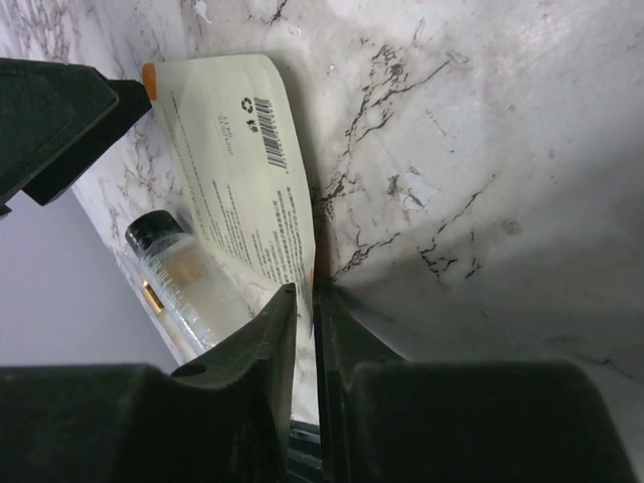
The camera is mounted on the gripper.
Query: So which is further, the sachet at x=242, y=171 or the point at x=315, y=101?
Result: the sachet at x=242, y=171
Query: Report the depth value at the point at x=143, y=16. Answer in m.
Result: 0.162 metres
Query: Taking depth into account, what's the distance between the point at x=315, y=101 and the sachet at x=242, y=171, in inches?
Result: 2.0 inches
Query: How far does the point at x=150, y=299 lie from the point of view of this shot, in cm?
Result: 25.3 centimetres
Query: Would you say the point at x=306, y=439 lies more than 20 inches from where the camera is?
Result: nope
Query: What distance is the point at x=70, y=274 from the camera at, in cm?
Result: 55.4 centimetres
